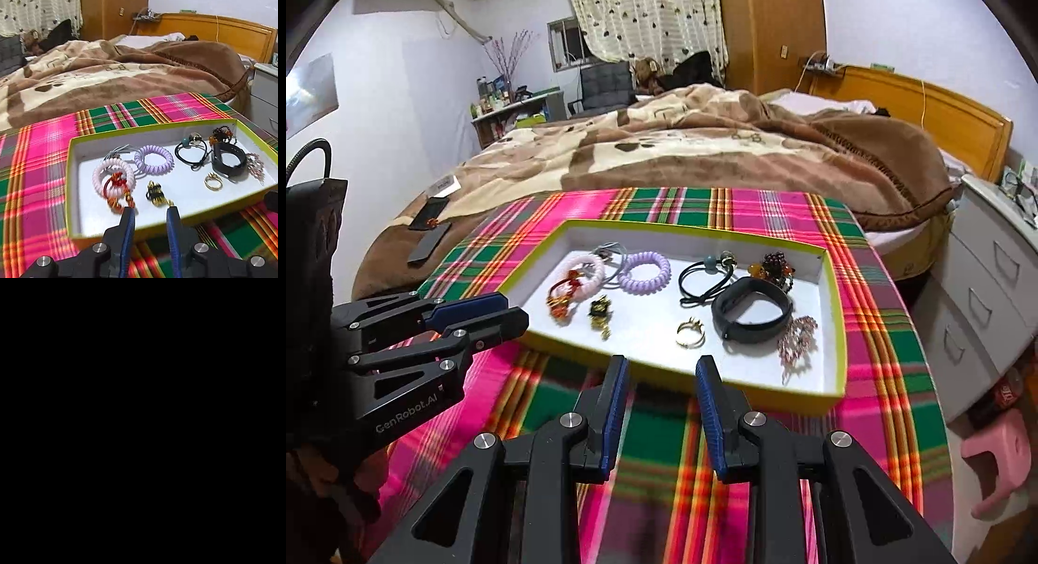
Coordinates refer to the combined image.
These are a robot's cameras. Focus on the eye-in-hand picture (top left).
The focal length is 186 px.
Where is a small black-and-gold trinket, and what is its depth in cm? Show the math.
Pixel: (156, 194)
Endpoints: (148, 184), (163, 205)
Apparent size = sqrt((163 - 148)^2 + (205 - 184)^2) = 26 px
Physical size: about 3.0 cm
Depth = focal length * physical size / apparent size = 186 * 3.0 / 26 = 21.5 cm
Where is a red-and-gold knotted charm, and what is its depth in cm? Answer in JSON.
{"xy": [118, 194], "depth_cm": 20.5}
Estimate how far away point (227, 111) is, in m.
0.404
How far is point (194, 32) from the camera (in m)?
1.233
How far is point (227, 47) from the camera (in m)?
0.737
